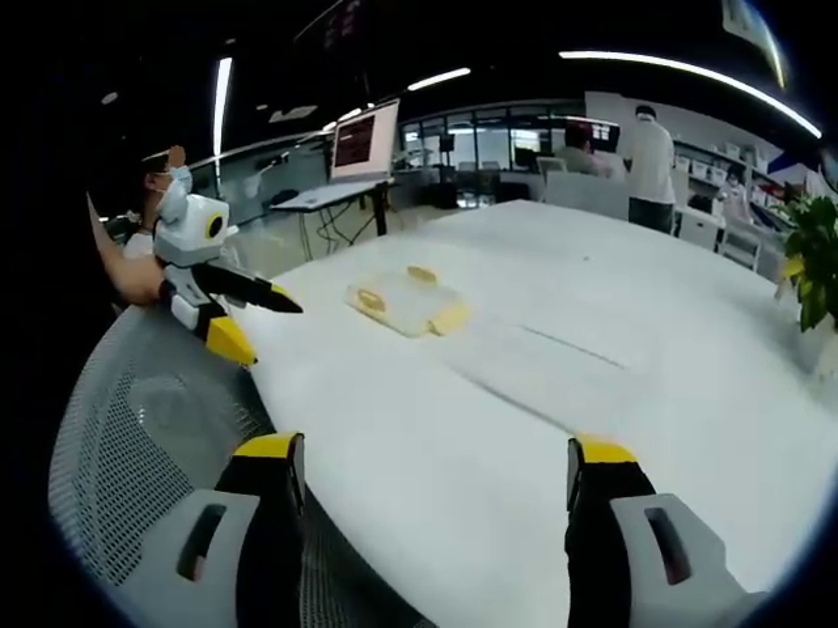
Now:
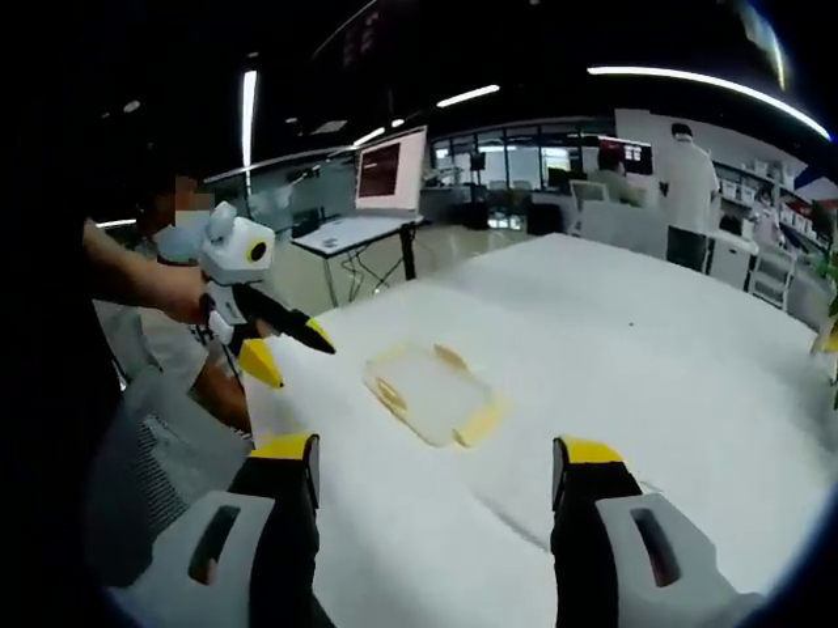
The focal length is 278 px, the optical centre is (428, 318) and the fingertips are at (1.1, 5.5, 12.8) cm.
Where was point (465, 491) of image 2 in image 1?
[440, 365]
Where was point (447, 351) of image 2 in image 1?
[419, 269]
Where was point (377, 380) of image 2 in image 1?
[358, 292]
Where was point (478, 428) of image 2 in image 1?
[450, 322]
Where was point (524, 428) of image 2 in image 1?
[491, 322]
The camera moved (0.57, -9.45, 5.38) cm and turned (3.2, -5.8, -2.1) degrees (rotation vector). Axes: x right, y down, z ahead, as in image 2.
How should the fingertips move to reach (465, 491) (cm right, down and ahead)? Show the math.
Match in image 1: (440, 365)
Lens distortion: too large to triangulate
Depth by eye ≈ 22.0 cm
Right of the camera ≈ 3.4 cm
Down from the camera ≈ 16.0 cm
Offset = (right, down, depth) - fingertips = (3.4, 16.0, 22.0) - (1.1, 5.5, 12.8) = (2.3, 10.5, 9.2) cm
Between the fingers? no
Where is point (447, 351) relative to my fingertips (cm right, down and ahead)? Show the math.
Match in image 1: (419, 269)
Lens distortion: small
With the camera's turn undone = (419, 269) rotated by (-3.2, 5.8, 2.1) degrees = (449, 285)
Shift in y = 285 - 351 = -66 px
Pixels from centre = 285 - 318 = -33 px
Depth = (focal length × move down - pixels from centre × move ahead) / shift = (278 × (-9.45) - (-33) × 5.38) / (-66) = (-2627.1 - (-177.54)) / (-66) = -2449.56 / (-66) = 37.1 cm
Right of the camera = (x - centre x) × depth / focal length = (447 - 428) × 37.1 / 278 = 2.5 cm
Down from the camera = (y - centre y) × depth / focal length = (351 - 318) × 37.1 / 278 = 4.4 cm
Offset = (right, down, depth) - fingertips = (2.5, 4.4, 37.1) - (1.1, 5.5, 12.8) = (1.4, -1.1, 24.3) cm
Between the fingers? no
